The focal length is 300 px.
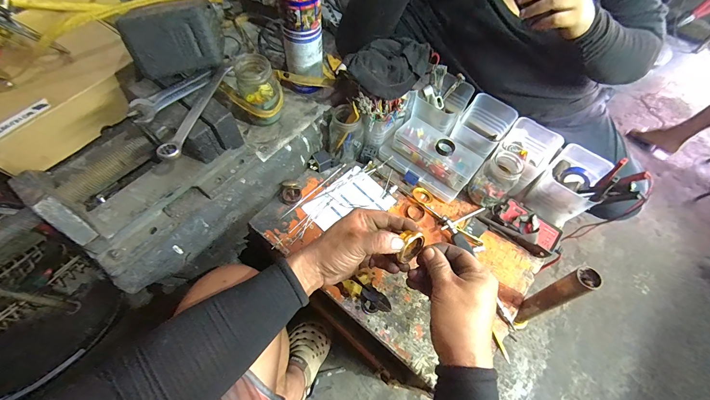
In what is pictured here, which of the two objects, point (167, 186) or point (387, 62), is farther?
point (387, 62)

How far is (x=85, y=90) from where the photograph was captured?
46.0 cm

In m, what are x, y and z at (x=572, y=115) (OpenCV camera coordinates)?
(0.543, -0.209, 0.751)

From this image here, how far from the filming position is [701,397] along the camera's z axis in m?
0.866

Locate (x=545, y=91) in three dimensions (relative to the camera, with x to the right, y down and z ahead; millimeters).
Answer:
(439, -251, 697)

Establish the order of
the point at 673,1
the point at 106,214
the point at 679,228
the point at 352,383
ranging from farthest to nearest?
the point at 673,1 → the point at 679,228 → the point at 352,383 → the point at 106,214

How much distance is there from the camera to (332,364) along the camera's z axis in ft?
2.777

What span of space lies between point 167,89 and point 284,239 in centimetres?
28.2

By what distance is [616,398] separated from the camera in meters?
0.861

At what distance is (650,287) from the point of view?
1.024 metres

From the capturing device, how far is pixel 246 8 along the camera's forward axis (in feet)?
2.134

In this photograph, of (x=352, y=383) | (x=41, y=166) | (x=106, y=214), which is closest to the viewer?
(x=106, y=214)

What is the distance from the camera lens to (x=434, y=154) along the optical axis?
565mm

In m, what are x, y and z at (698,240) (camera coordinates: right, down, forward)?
(1.299, 0.152, 1.139)

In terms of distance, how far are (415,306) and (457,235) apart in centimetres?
13.8

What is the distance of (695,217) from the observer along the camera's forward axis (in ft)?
3.868

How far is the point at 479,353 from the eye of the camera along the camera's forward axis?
1.025 feet

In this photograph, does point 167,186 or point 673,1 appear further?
point 673,1

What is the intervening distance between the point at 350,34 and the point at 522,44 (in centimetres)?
36.2

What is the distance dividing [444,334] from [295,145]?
0.377m

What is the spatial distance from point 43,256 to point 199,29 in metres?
0.930

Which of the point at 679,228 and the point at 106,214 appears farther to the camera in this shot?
the point at 679,228

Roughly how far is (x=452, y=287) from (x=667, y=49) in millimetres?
2195
